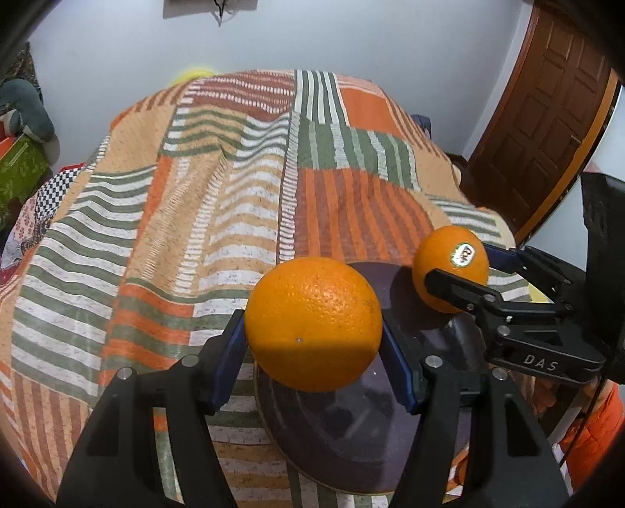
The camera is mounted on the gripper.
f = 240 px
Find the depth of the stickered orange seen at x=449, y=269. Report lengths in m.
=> Around 0.140 metres.
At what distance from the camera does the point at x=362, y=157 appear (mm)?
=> Around 317 millimetres.
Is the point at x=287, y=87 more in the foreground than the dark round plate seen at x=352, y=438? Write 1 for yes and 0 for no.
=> 0
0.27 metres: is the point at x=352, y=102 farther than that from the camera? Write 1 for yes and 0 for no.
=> 1
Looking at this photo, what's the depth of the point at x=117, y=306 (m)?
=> Around 0.139 metres.
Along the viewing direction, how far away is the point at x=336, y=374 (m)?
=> Around 0.091 metres.
